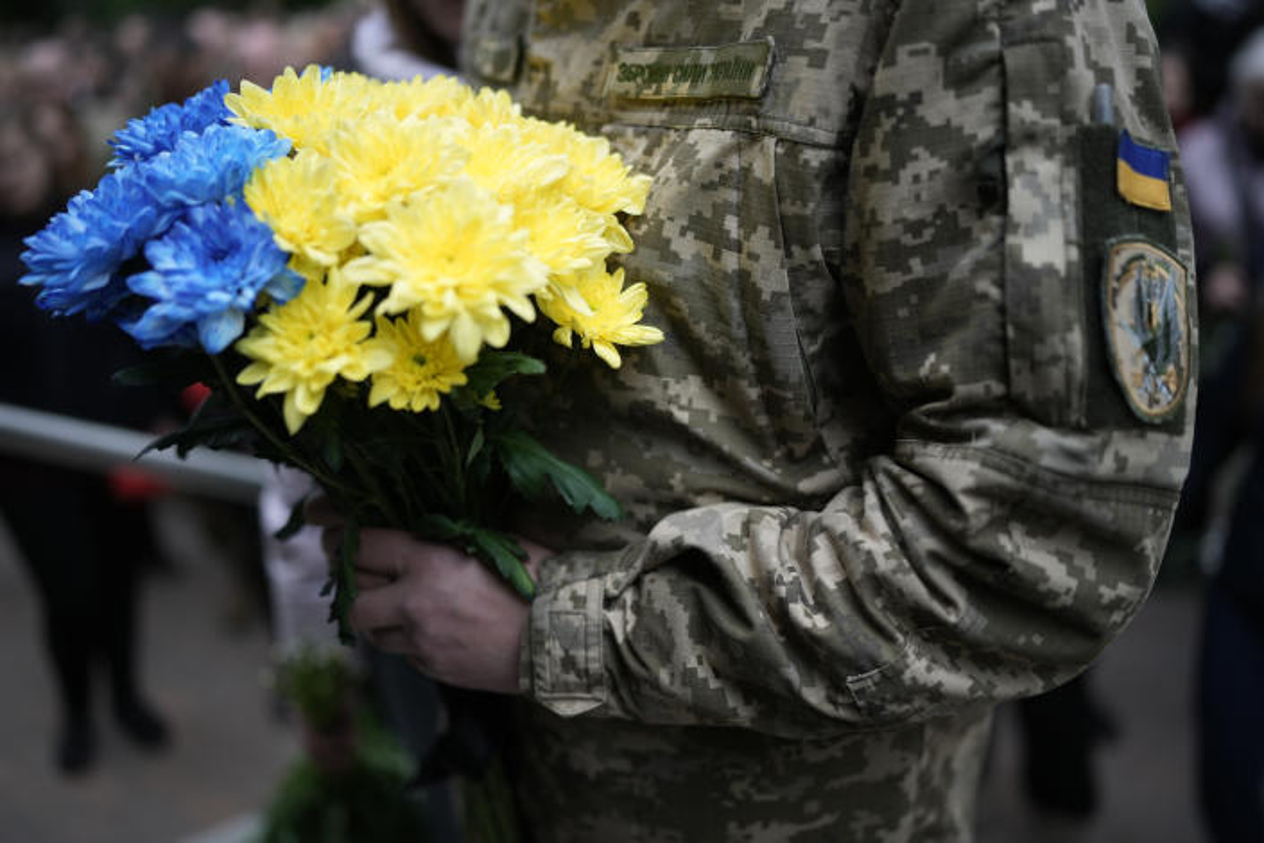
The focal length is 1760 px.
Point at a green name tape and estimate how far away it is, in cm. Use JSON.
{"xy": [691, 72], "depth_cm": 106.5}
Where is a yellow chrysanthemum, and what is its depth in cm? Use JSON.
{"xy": [452, 264], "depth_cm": 92.7}
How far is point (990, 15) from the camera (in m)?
0.943
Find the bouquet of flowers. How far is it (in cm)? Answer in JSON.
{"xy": [361, 287], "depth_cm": 99.5}
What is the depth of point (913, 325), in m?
0.975
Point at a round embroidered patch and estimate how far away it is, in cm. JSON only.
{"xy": [1146, 327], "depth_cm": 95.7}
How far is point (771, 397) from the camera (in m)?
1.049
